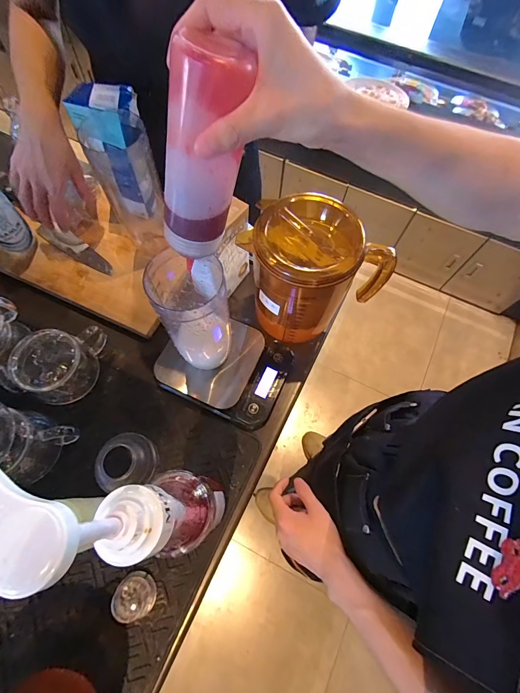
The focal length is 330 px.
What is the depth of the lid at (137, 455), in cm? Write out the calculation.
Edge pixels: (94, 463), (158, 463)
Physical size parallel to the image plane ≈ 9.5 cm
Size in pixels = 158 − 94 = 64 px
Distance = focal length × physical size ÷ size in pixels = 330 × 9.5 ÷ 64 = 49.0 cm
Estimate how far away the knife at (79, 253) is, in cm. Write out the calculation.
Edge pixels: (40, 226), (113, 272)
Physical size parallel to the image plane ≈ 16.4 cm
Size in pixels = √((113 − 40)² + (272 − 226)²) = 86 px
Distance = focal length × physical size ÷ size in pixels = 330 × 16.4 ÷ 86 = 62.9 cm
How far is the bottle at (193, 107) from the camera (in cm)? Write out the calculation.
Edge pixels: (213, 32), (204, 258)
Physical size parallel to the image plane ≈ 18.3 cm
Size in pixels = √((213 − 204)² + (258 − 32)²) = 226 px
Distance = focal length × physical size ÷ size in pixels = 330 × 18.3 ÷ 226 = 26.7 cm
